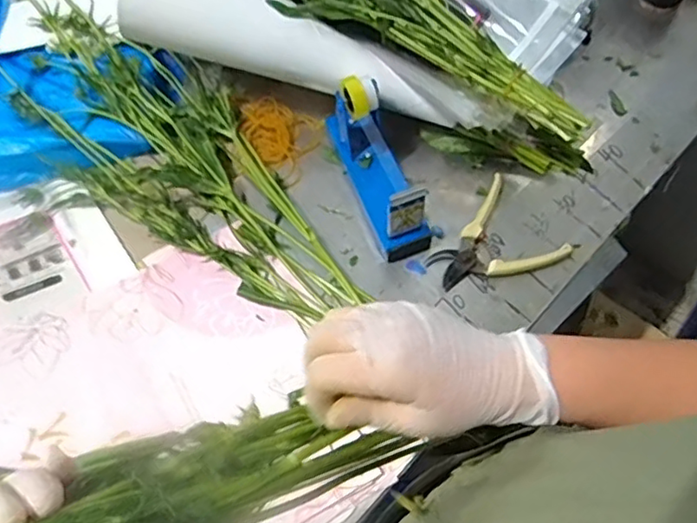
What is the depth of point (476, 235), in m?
0.698
